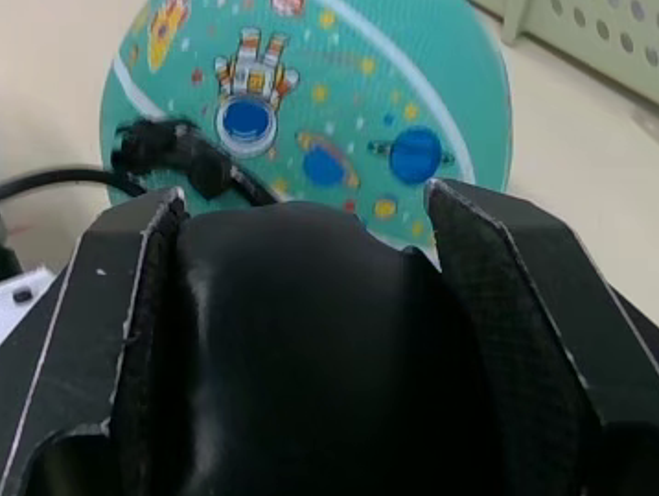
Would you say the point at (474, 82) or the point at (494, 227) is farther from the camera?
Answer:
The point at (474, 82).
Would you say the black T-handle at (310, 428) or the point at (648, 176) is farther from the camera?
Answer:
The point at (648, 176).
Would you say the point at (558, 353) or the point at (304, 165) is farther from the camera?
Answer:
The point at (304, 165).
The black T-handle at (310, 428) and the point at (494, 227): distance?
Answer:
1.1 inches.
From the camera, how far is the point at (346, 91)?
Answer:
9.3 inches.
